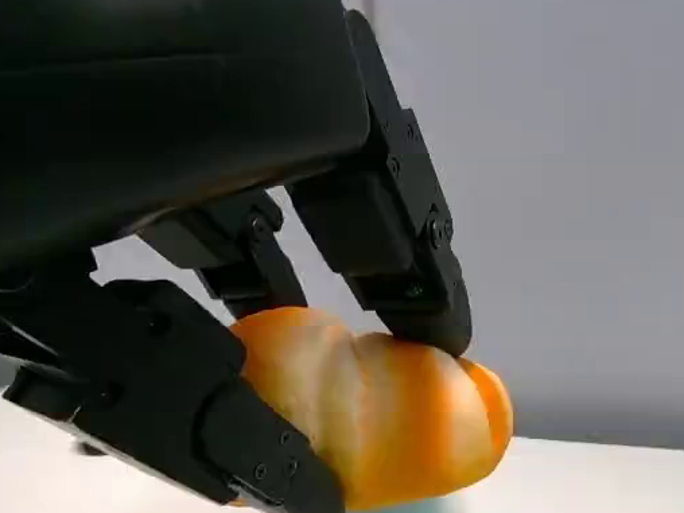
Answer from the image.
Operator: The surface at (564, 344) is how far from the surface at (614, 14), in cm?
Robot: Around 22.6 centimetres.
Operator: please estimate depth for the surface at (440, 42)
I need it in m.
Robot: Approximately 0.374 metres.
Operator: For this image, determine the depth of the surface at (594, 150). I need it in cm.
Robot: Looks like 34.6 centimetres.
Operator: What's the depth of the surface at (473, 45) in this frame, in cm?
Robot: The depth is 36.4 centimetres.
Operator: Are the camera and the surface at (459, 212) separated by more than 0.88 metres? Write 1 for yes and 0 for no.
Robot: 0
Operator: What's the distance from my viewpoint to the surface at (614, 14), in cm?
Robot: Depth: 32.1 centimetres.
